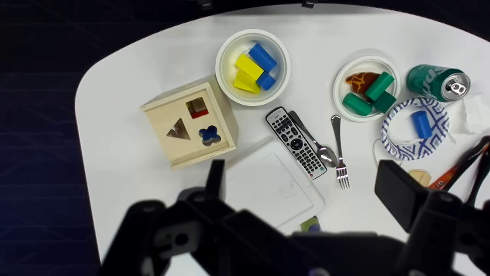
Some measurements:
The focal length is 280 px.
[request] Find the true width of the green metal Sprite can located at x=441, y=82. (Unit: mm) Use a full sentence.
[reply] The true width of the green metal Sprite can located at x=441, y=82 is 65 millimeters.
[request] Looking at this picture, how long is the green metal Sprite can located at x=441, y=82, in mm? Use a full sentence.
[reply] The overall length of the green metal Sprite can located at x=441, y=82 works out to 124 millimeters.
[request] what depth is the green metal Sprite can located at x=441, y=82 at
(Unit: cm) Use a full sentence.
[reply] The green metal Sprite can located at x=441, y=82 sits 52.8 centimeters from the camera.
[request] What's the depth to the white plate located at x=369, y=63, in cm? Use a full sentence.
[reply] The white plate located at x=369, y=63 is at a depth of 62.7 centimeters.
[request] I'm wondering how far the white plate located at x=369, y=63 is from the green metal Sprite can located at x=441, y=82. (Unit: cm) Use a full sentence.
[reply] The direct distance between the green metal Sprite can located at x=441, y=82 and the white plate located at x=369, y=63 works out to 14.8 centimeters.
